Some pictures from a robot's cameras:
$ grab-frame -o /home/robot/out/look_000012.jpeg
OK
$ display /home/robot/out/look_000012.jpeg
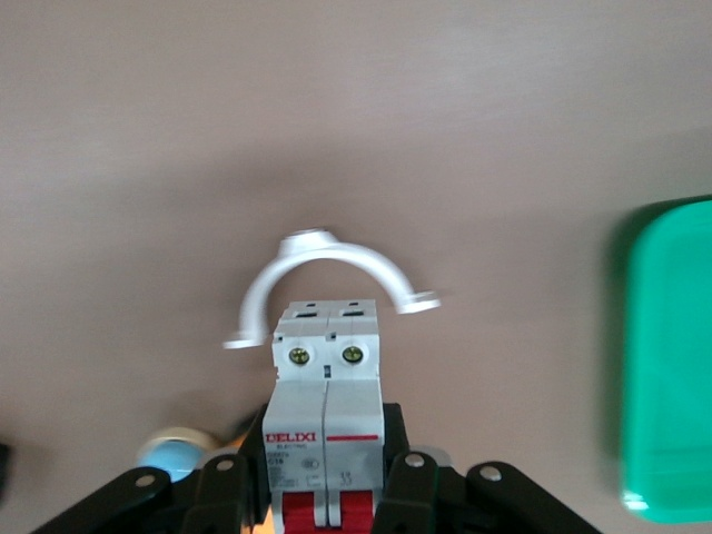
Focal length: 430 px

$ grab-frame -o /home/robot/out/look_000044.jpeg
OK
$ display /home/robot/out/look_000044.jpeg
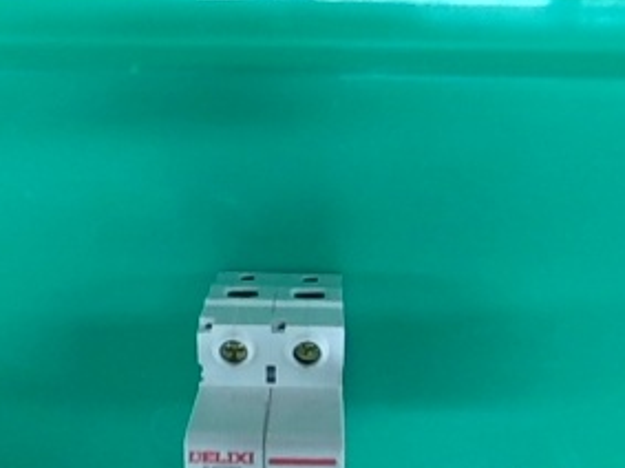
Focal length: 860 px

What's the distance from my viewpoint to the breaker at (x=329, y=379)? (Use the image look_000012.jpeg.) 144 millimeters
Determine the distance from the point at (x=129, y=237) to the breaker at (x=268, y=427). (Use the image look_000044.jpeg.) 80 millimeters
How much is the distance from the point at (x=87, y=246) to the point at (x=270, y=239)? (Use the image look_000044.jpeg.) 53 millimeters
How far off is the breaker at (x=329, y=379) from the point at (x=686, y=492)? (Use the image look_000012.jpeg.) 373 millimeters
